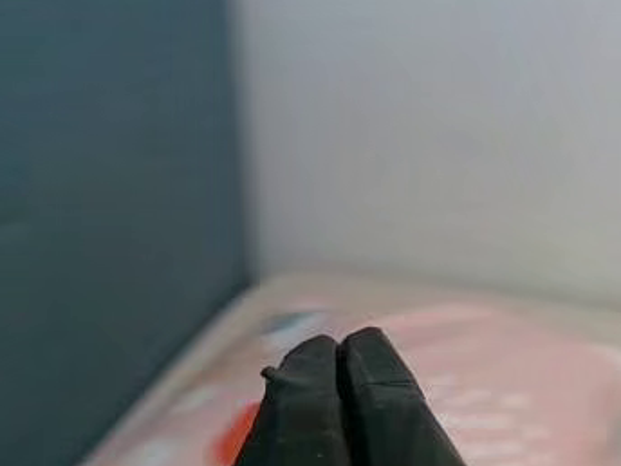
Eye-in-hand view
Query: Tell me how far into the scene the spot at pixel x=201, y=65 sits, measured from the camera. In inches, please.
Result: 33.3
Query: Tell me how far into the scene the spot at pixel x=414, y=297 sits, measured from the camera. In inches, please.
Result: 35.2
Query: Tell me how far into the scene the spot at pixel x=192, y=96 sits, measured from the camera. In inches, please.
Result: 32.8
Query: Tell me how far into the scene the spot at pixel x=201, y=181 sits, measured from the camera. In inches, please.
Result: 33.9
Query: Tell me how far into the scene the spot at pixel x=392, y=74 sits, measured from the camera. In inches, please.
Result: 33.9
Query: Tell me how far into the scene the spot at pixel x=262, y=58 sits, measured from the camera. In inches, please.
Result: 35.6
